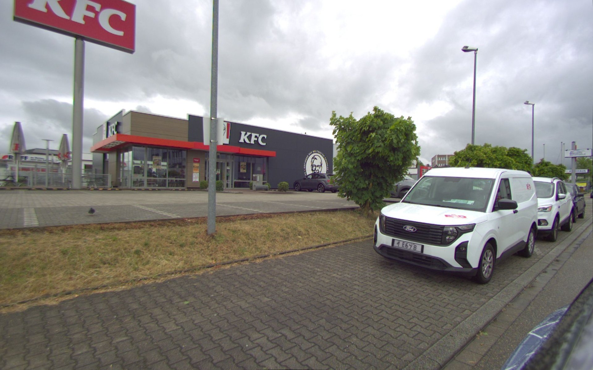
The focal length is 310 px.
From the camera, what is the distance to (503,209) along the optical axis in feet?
16.7

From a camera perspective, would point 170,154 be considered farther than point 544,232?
Yes

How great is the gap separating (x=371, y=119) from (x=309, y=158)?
80.7ft

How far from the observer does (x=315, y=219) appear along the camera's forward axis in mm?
7773

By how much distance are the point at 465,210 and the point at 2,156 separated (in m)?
57.1

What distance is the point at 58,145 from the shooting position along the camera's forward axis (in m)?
24.8

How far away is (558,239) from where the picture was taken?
26.5 feet

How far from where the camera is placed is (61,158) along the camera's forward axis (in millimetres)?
24890

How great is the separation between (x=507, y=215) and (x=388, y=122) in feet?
12.4

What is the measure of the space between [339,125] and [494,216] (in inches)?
199

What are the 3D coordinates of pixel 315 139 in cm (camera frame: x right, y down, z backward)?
(247, -435, -3317)

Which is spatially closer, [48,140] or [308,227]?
[308,227]

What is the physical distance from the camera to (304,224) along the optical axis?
7394 mm

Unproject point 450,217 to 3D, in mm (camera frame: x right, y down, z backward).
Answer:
(2320, 517, -4510)

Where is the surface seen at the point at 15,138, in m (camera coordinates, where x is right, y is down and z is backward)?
(-18.54, -2.74, -20.52)

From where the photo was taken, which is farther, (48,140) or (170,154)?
(170,154)

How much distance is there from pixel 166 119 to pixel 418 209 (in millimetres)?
21500

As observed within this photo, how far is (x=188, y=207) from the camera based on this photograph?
9134 mm

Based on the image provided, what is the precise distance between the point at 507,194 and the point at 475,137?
10608mm

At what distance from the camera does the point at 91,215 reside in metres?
6.65

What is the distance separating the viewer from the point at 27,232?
14.4ft

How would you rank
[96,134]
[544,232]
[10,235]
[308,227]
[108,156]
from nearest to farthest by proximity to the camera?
[10,235]
[308,227]
[544,232]
[108,156]
[96,134]

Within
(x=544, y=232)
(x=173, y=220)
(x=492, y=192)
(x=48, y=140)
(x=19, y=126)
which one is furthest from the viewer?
(x=19, y=126)
